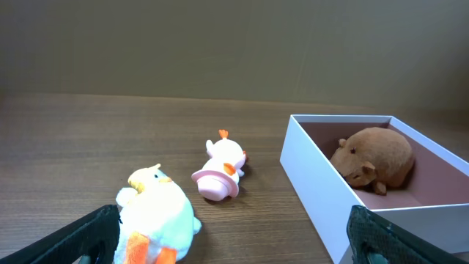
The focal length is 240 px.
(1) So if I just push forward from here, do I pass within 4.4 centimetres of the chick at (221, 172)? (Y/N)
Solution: N.
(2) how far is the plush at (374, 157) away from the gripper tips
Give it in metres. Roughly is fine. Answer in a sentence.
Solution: The gap from the gripper tips to the plush at (374, 157) is around 0.31 metres.
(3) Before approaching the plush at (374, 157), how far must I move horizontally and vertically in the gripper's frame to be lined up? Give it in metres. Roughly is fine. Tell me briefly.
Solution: Go 0.19 metres right and 0.10 metres down.
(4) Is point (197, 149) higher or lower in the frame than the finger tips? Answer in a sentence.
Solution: In the frame, point (197, 149) appears higher than the finger tips.
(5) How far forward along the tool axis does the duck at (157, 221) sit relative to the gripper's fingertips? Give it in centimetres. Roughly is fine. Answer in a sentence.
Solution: In the gripper's forward direction, the gap from the tips to the duck at (157, 221) measures 8 centimetres.
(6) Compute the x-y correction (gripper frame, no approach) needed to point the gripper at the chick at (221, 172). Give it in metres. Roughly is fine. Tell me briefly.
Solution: You'd move 0.02 metres left and 0.10 metres down.
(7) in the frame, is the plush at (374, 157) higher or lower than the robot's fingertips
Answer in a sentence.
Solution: The plush at (374, 157) is higher in the frame.
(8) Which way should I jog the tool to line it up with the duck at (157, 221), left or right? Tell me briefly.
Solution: The duck at (157, 221) lies to the gripper's left.
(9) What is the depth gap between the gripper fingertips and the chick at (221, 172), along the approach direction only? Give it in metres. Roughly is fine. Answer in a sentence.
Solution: Counting only the direction the gripper points, the chick at (221, 172) is ahead of the jaw tips by 0.18 metres.
